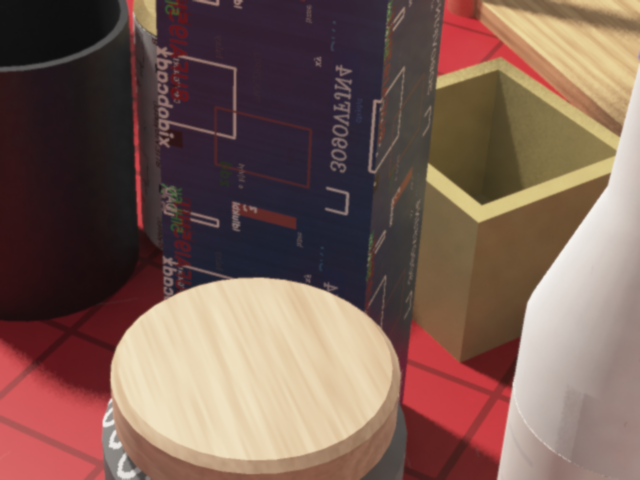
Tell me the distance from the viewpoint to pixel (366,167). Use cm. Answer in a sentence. Seen from the camera, pixel (366,167) lies at a depth of 39.8 centimeters.
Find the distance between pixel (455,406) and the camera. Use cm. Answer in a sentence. Pixel (455,406) sits 52.8 centimeters from the camera.
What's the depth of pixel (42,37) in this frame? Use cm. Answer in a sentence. The range from the camera to pixel (42,37) is 57.7 centimeters.
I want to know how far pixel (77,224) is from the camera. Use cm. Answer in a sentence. In this image, the depth of pixel (77,224) is roughly 53.9 centimeters.
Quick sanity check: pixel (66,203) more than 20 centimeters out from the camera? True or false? True.
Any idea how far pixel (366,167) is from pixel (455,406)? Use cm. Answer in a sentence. The 3D distance between pixel (366,167) and pixel (455,406) comes to 15.9 centimeters.
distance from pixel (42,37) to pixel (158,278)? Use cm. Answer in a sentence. Going straight from pixel (42,37) to pixel (158,278) covers 11.0 centimeters.
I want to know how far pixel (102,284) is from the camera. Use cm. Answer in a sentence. The distance between the lens and pixel (102,284) is 56.4 centimeters.
